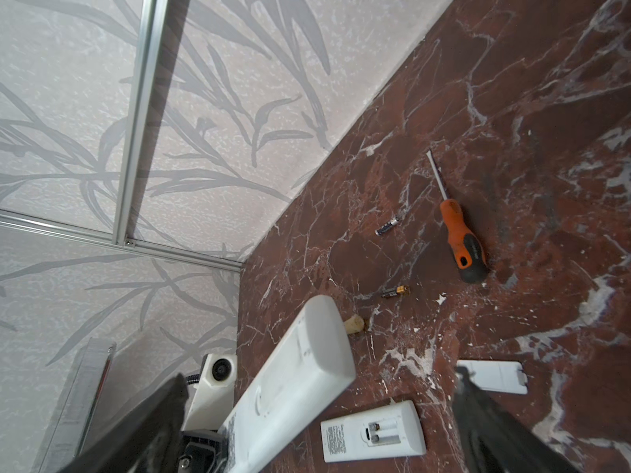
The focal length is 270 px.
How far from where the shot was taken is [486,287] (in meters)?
0.287

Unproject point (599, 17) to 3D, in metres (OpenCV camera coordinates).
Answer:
(0.274, -0.198, 0.260)

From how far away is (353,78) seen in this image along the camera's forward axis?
0.546 metres

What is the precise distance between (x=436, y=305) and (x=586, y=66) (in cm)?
26.9

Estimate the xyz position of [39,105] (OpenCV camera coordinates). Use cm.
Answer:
(-54.2, -24.2, 52.6)

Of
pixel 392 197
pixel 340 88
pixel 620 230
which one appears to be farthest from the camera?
pixel 340 88

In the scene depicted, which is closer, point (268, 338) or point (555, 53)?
point (555, 53)

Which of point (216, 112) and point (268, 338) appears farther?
point (268, 338)

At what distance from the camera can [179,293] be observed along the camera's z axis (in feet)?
2.936

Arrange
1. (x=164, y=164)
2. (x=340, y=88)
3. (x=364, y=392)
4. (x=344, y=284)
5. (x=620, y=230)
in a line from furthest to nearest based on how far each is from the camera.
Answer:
(x=164, y=164) → (x=340, y=88) → (x=344, y=284) → (x=364, y=392) → (x=620, y=230)

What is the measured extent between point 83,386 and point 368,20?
916 millimetres

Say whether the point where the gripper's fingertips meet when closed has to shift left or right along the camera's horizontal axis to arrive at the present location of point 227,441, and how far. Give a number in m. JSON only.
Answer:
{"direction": "left", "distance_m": 0.068}

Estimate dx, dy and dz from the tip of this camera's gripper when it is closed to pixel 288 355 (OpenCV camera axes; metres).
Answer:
(-0.014, 0.012, 0.057)

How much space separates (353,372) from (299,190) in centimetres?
62.7

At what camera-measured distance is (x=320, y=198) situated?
0.623m

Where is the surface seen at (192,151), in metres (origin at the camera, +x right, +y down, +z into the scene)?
(-0.296, -0.191, 0.642)

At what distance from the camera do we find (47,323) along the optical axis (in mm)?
677

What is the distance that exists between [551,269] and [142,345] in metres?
0.926

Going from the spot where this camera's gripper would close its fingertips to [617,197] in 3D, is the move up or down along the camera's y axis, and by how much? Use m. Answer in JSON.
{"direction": "up", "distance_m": 0.082}

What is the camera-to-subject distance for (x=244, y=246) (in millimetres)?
966

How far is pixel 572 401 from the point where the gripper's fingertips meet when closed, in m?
0.252

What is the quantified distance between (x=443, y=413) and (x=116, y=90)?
729mm

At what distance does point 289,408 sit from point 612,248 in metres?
0.277

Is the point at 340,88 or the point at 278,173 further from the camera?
the point at 278,173

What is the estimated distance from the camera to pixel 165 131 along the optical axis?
23.50 inches

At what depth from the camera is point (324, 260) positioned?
0.552 meters

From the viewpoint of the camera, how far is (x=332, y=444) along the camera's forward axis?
392 mm
